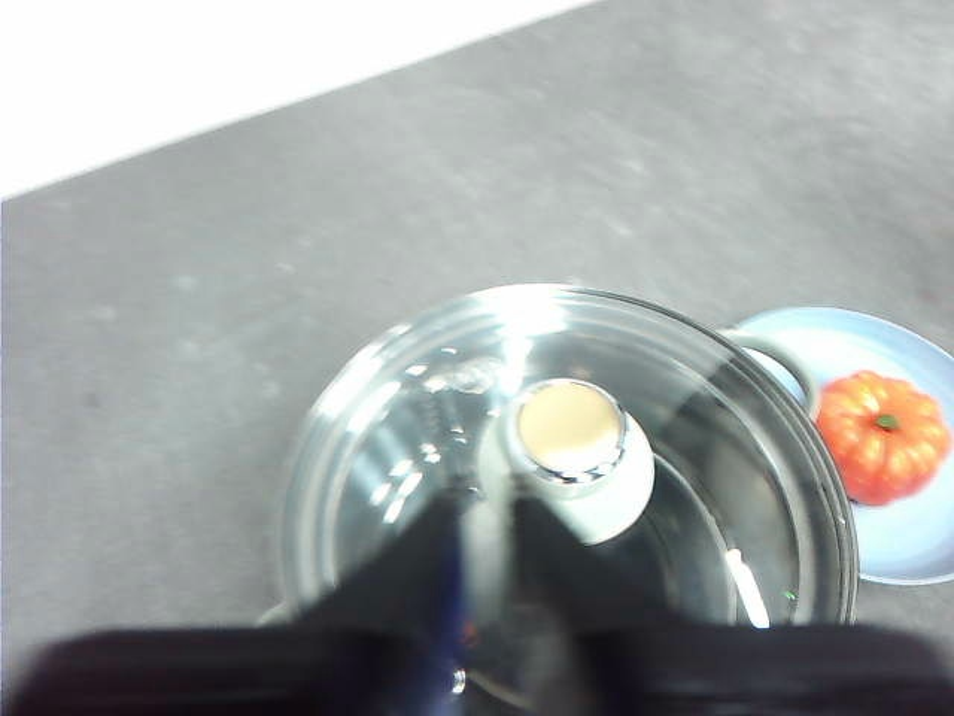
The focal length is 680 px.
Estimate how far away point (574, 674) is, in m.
0.08
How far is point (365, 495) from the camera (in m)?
0.33
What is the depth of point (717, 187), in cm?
61.8
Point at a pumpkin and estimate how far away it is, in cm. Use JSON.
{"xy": [883, 433], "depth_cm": 39.9}
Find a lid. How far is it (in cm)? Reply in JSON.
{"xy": [716, 449], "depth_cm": 34.3}
